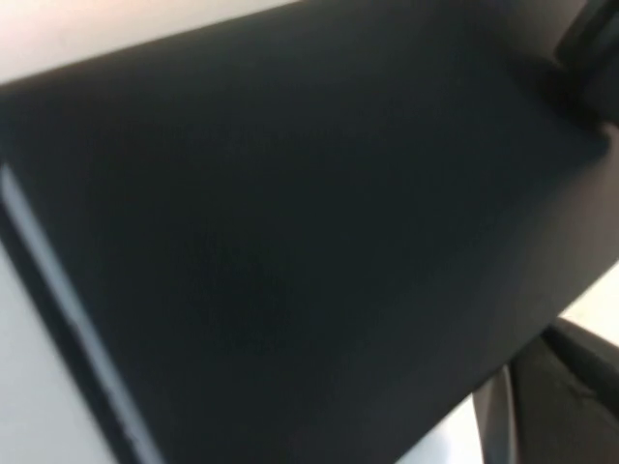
What's the distance from my viewpoint to the surface at (604, 366) (centimeters)?
Answer:
8.9 centimetres or so.
camera to the surface at (608, 349) distance pls
Report lengths in centimeters.
Answer:
The depth is 9.5 centimetres.
